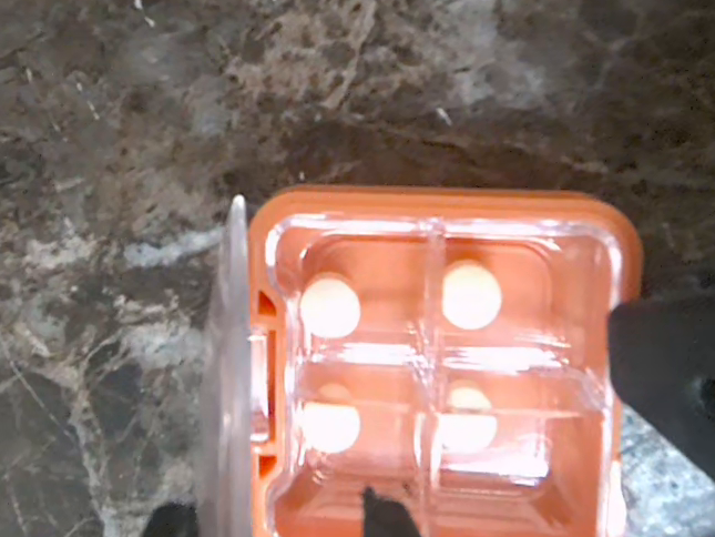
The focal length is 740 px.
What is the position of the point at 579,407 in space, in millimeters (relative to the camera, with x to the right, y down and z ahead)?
(38, 22, 144)

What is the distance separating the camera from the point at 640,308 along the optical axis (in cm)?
12.3

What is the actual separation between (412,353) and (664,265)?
51 millimetres

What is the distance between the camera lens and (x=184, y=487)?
16.5cm

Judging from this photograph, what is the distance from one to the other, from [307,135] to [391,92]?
18 millimetres

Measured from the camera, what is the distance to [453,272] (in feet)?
0.46

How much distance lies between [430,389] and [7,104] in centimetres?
9.8

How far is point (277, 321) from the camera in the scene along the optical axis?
0.14 m

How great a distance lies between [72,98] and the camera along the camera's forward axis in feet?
0.46

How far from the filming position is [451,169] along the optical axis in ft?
0.48

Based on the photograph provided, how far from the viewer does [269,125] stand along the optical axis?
0.469 ft

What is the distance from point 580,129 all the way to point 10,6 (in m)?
0.11

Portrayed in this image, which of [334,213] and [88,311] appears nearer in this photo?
[334,213]

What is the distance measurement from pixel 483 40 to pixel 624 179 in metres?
0.04

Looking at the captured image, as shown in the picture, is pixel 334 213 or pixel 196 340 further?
pixel 196 340

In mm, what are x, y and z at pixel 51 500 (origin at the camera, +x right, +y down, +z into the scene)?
(-67, 46, 167)

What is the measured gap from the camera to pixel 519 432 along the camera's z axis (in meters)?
0.15

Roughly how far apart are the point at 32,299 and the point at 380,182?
7.6cm

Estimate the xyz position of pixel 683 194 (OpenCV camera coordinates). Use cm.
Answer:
(6.0, -1.4, 14.7)

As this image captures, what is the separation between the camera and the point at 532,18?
13.7cm
